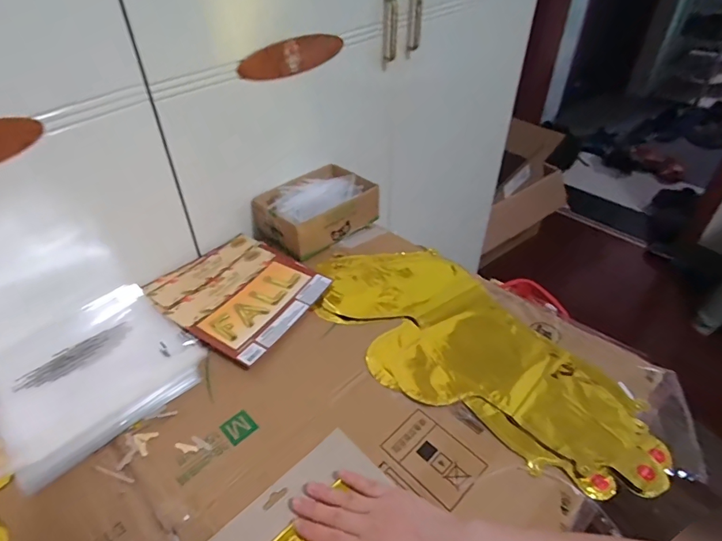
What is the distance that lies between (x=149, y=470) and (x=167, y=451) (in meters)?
0.025

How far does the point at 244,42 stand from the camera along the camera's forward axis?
24.14 inches

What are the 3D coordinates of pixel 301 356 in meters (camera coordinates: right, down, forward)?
(-0.078, 0.111, 0.559)

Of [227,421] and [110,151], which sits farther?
[110,151]

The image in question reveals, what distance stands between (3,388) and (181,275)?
10.48 inches

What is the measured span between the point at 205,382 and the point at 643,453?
48.1 centimetres

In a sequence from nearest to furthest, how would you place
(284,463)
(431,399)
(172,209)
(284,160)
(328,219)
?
1. (284,463)
2. (431,399)
3. (172,209)
4. (328,219)
5. (284,160)

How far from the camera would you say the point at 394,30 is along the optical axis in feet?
2.519

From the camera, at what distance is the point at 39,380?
50.5 centimetres

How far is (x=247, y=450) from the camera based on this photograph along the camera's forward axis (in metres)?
0.464

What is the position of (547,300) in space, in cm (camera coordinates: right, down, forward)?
(41.4, 6.7, 103.3)

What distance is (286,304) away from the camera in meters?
0.623

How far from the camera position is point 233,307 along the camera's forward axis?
2.005ft

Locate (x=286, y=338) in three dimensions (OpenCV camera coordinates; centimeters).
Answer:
(-10.2, 9.1, 58.0)

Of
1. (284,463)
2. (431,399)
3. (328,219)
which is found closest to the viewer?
(284,463)

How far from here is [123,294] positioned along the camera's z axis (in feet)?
2.036

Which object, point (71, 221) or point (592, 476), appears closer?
point (592, 476)

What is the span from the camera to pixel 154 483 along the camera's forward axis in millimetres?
435

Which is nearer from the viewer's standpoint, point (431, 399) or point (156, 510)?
point (156, 510)

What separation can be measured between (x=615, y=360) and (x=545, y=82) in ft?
7.704

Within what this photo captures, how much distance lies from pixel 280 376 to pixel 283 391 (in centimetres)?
2.2

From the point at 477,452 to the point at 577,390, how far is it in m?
0.152

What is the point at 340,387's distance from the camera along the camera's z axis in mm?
528
